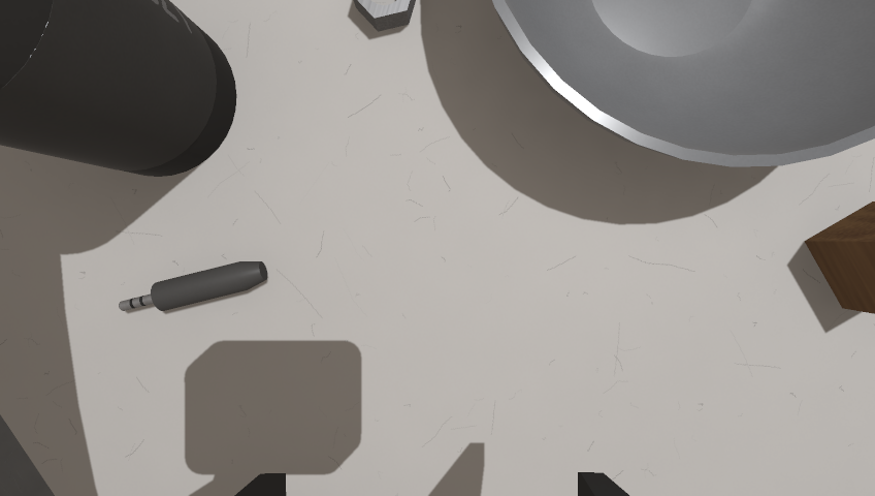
Distance from the claw tips to the plug is estimated at 10.2 cm.
In the gripper frame, the vertical correction needed to align with the point at (755, 488) is 3.6 cm down.
The separation between the fingertips and the point at (454, 470) measures 7.1 cm.
With the gripper as reference, the point at (755, 488) sits to the right.
Before approaching the point at (434, 380), the arm must first move 0.1 cm right and 0.2 cm up.
Along where the gripper points, the separation between its tips and the point at (434, 380) is 6.5 cm.
